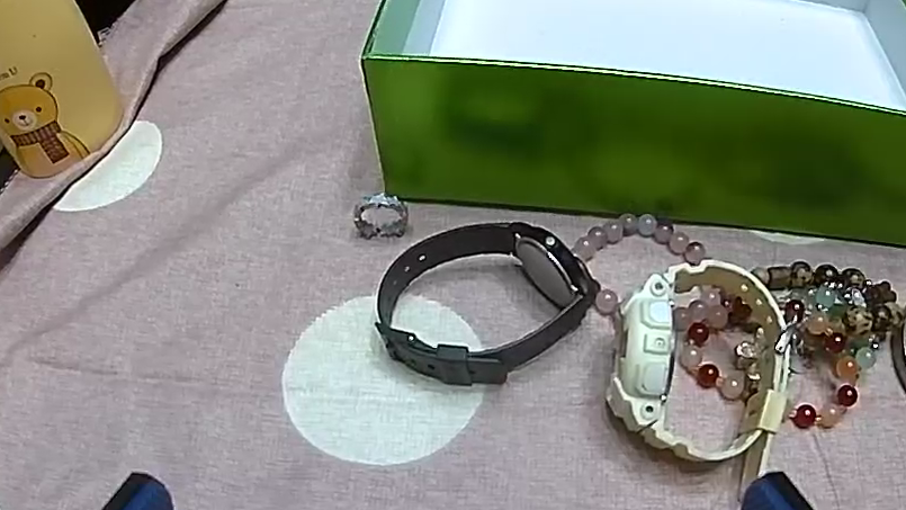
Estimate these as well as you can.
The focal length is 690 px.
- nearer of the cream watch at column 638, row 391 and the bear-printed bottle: cream watch
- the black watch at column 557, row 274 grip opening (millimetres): 69
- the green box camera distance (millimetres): 348
